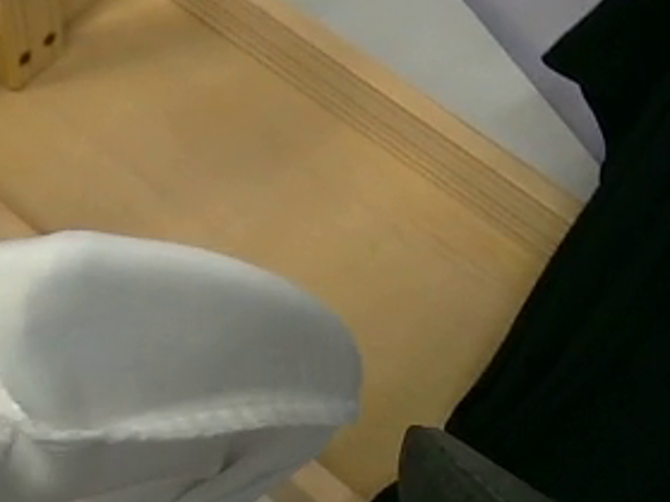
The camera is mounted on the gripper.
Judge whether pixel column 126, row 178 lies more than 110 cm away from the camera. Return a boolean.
False
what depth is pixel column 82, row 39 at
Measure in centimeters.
It's roughly 62.4 cm from the lens.
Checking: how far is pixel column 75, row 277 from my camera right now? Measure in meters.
Estimated at 0.123 m.
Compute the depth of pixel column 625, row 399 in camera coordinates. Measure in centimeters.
Approximately 40.5 cm.
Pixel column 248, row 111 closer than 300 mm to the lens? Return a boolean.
False
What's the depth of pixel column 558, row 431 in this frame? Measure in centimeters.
41.7 cm from the camera.
